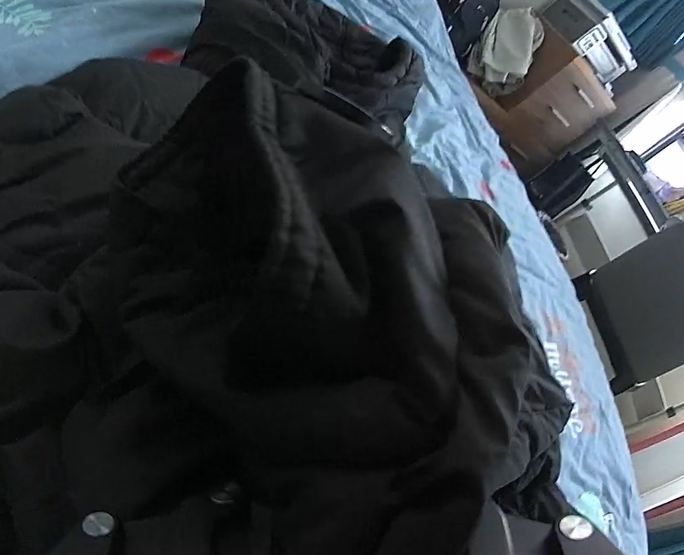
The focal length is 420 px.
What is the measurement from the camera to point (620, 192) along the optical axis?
1693mm

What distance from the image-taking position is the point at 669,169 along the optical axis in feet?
4.947

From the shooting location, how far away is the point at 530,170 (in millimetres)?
1877

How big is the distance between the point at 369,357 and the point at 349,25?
1.862 ft

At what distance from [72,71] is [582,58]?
1825mm

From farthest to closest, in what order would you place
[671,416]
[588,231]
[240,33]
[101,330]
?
[588,231], [671,416], [240,33], [101,330]

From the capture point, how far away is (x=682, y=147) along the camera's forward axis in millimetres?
1461

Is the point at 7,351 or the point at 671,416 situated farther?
the point at 671,416

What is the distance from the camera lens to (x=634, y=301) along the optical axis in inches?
43.01

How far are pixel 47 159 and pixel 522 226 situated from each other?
73.1cm

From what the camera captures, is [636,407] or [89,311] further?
[636,407]

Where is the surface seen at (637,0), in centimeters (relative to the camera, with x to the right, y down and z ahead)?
(141.0, -136.6, 131.8)

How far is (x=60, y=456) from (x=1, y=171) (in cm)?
13.1

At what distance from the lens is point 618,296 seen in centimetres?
114.1

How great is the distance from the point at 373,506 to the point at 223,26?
37.3 cm

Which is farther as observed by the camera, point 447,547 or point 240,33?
point 240,33

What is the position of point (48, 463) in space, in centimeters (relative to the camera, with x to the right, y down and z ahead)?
(-8.8, 5.4, 9.4)

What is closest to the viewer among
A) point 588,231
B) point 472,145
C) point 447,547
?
point 447,547

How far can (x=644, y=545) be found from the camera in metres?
0.496

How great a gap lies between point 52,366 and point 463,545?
120mm

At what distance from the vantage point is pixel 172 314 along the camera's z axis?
0.289 ft

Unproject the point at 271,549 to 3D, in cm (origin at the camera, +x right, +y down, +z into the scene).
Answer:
(-1.3, 5.0, 6.6)

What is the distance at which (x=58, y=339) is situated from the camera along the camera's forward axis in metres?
0.109
